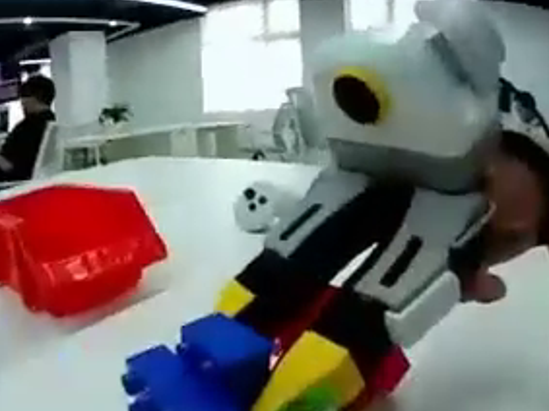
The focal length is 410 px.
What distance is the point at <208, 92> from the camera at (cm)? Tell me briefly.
In this image, the depth of the point at <208, 92> is roughly 546.5 centimetres.
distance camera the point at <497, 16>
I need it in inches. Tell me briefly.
The estimated depth of the point at <497, 16> from the camera is 150.3 inches.
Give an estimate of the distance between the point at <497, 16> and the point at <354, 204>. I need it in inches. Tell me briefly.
The estimated distance from the point at <354, 204> to the point at <497, 16> is 195.8 inches.
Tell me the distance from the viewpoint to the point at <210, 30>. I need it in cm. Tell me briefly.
The distance from the camera to the point at <210, 30> is 533.2 centimetres.
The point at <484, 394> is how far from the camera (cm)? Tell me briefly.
The point at <484, 394> has a depth from the camera of 20.0 centimetres.
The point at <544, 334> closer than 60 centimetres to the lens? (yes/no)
Yes.
